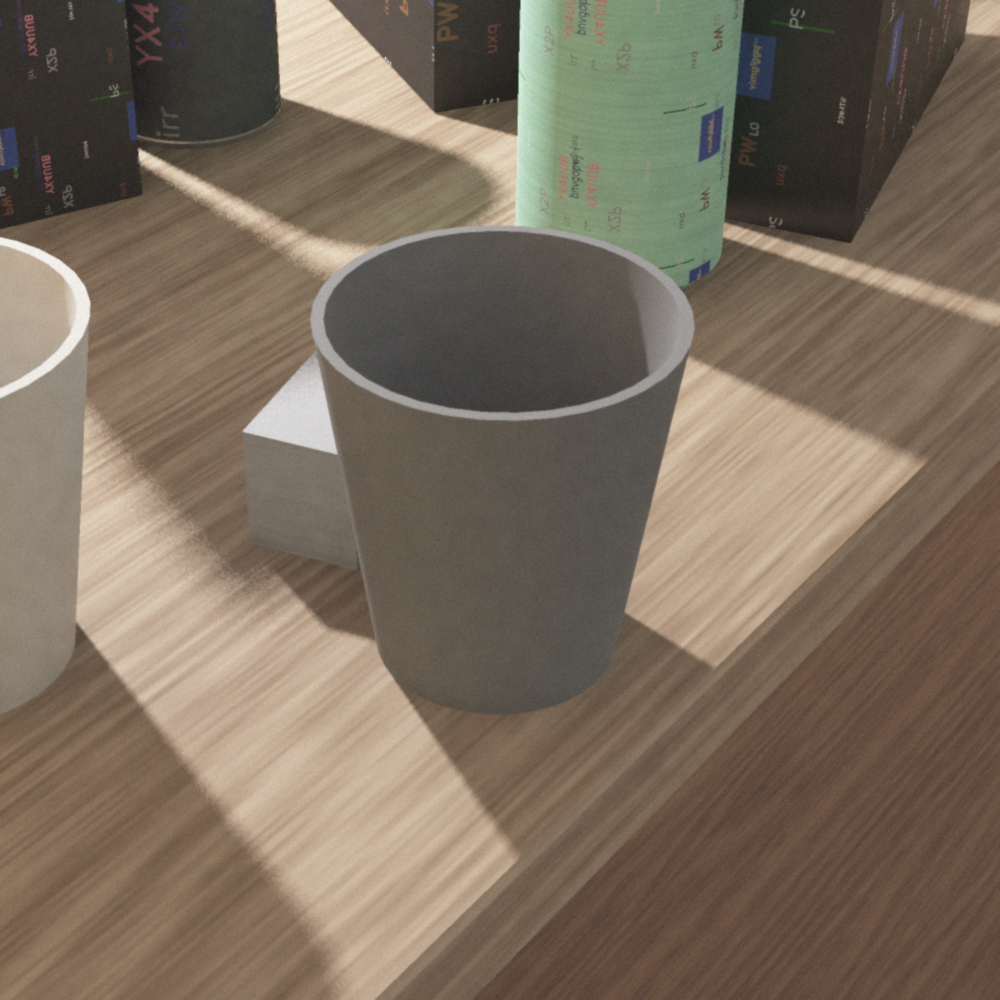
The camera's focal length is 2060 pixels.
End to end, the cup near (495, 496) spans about twelve centimetres.
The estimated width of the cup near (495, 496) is eight centimetres.
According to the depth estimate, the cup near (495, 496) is forty-six centimetres from the camera.
